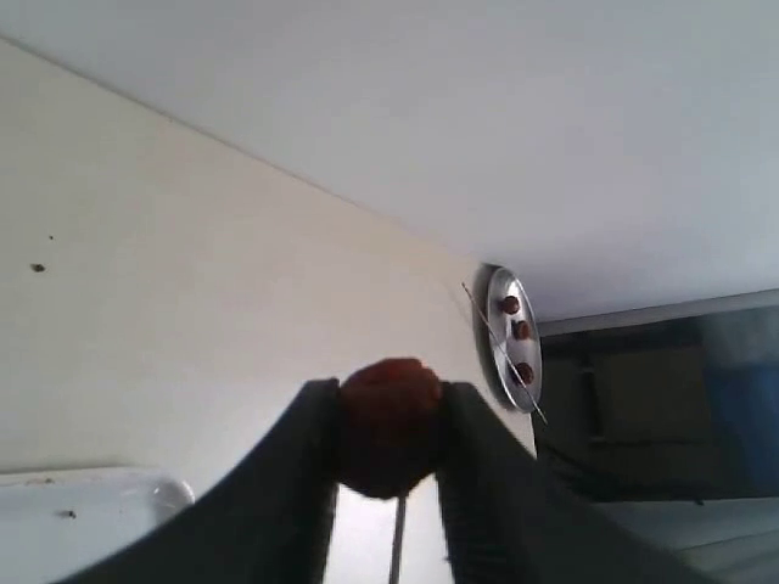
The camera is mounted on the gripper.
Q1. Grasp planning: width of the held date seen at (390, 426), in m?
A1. ~0.017 meters.

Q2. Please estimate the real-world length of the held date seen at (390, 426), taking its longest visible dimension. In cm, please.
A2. ~2.5 centimeters.

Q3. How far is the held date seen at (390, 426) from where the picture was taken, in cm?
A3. ~10.4 centimeters.

